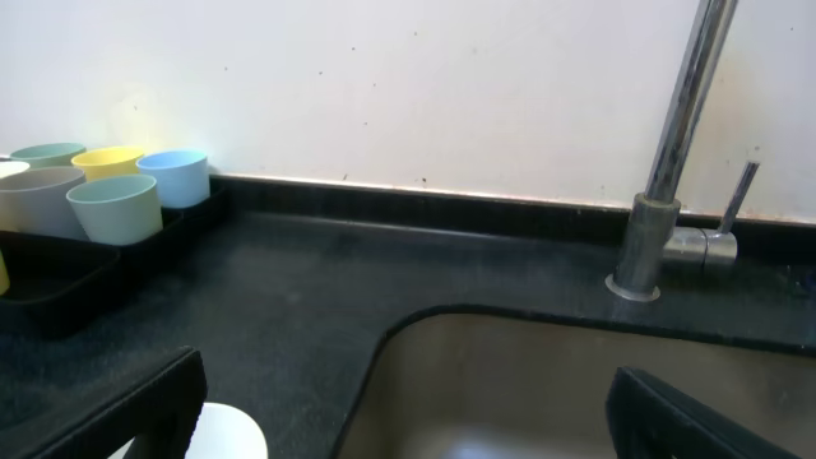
<question>What lateral offset separates the faucet at (x=663, y=167) from the gripper's fingertips (cm)? Return JSON. Positive means right.</question>
<answer>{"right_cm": 20.9}</answer>
<question>Looking at this photo, what's the depth of the faucet at (x=663, y=167) (cm)? Return JSON.</question>
<answer>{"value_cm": 34.5}</answer>
